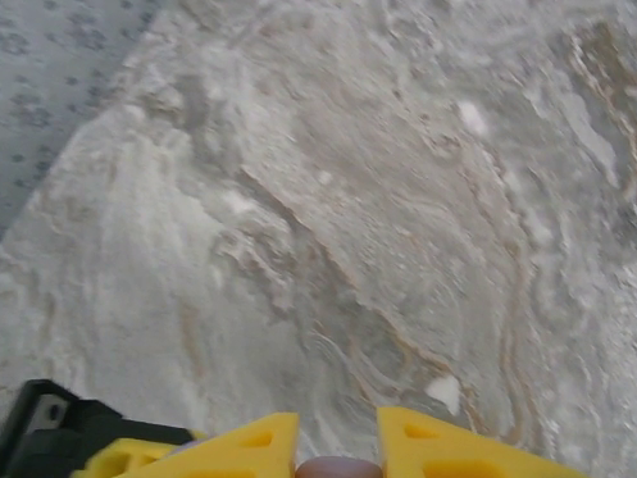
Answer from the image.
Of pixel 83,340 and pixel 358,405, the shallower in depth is pixel 358,405.
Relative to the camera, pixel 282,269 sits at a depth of 36.8 cm.
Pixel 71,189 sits 55.6 cm from the camera.
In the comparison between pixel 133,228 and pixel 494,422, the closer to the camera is pixel 494,422.
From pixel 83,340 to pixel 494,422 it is 36.1 cm.
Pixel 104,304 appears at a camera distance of 45.8 cm.
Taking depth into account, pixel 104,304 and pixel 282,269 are 19.4 cm apart.
